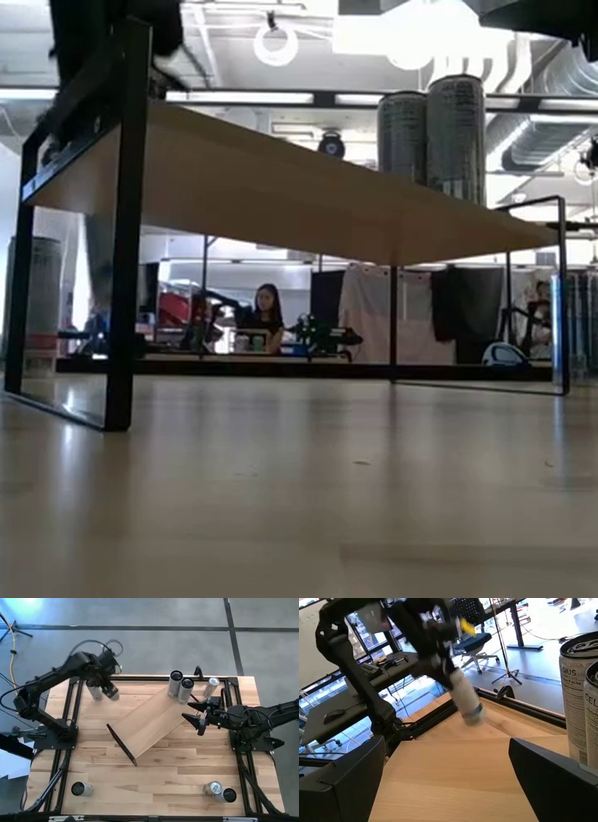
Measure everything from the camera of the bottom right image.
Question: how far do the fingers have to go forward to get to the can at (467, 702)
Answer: 0.396 m

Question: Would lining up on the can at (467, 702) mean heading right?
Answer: Yes

